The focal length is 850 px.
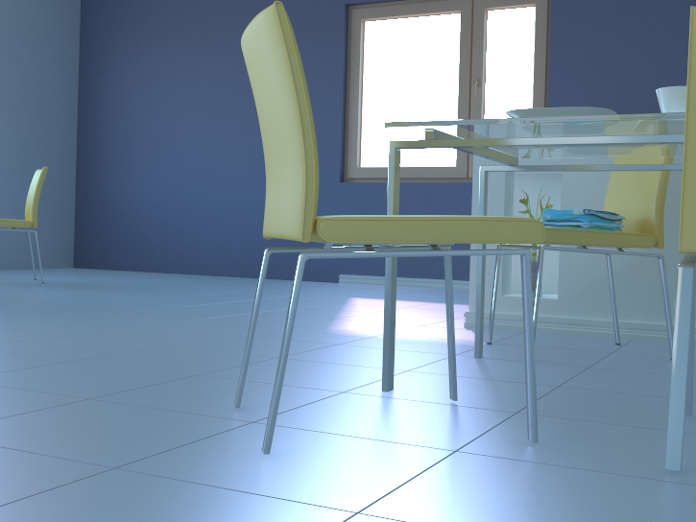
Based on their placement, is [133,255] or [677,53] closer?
[677,53]

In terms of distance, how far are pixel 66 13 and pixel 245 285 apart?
3099 millimetres

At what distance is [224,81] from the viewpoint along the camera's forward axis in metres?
6.46

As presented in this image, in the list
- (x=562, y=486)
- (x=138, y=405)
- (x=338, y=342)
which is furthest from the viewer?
(x=338, y=342)

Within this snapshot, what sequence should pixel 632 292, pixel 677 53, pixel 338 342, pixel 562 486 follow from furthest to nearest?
pixel 677 53, pixel 632 292, pixel 338 342, pixel 562 486

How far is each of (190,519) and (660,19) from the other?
481 centimetres

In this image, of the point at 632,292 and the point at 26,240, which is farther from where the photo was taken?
the point at 26,240

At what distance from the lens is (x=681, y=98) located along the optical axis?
1750 mm

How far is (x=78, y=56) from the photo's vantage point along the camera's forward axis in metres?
7.11

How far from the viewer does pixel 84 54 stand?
23.3 ft

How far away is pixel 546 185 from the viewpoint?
11.5 feet

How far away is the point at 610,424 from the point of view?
1598mm

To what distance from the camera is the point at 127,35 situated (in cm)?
688

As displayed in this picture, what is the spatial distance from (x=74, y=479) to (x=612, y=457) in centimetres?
81

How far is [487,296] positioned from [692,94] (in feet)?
6.62

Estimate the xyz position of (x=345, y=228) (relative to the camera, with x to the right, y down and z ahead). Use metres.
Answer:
(0.00, -0.05, 1.33)

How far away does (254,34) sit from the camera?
4.60ft

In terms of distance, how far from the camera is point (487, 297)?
10.7ft

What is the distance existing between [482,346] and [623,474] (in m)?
1.21

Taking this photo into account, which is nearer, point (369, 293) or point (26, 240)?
point (369, 293)

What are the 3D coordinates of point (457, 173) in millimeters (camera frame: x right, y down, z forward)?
(732, -587, 5657)

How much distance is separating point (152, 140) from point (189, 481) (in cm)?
589

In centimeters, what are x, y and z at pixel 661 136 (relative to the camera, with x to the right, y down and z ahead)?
(60, -24, 160)
